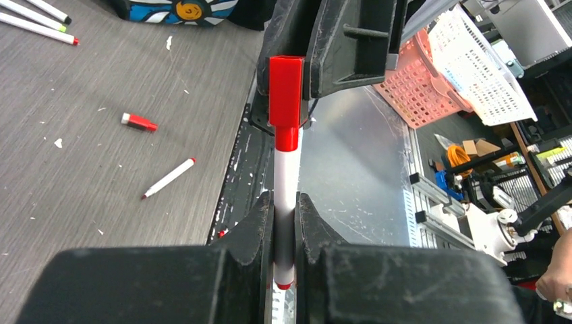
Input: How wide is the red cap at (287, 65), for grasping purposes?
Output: 1.1 cm
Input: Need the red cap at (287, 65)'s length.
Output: 3.4 cm
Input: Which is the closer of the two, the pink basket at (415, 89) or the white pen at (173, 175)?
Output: the white pen
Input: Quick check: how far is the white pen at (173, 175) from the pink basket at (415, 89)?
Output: 72.1 cm
